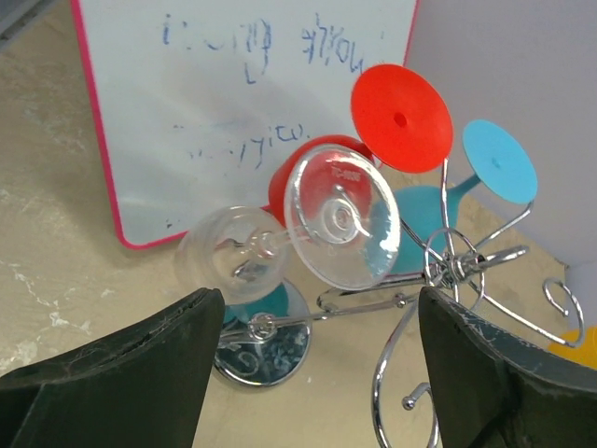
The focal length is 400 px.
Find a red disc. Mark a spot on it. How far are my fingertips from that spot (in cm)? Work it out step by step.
Where the fingertips would meet: pixel (319, 295), depth: about 14.8 cm
Red disc: pixel (399, 107), depth: about 25.2 cm
Ahead = object depth - fingertip depth = 25.2 - 14.8 = 10.4 cm
Right of the fingertips: about 4.5 cm
Down from the fingertips: about -10.1 cm
Total distance = sqrt(ahead^2 + right^2 + down^2) = sqrt(10.4^2 + 4.5^2 + (-10.1)^2) = 15.2 cm
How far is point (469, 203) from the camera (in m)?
0.85
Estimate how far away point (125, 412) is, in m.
0.08
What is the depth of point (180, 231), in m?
0.45
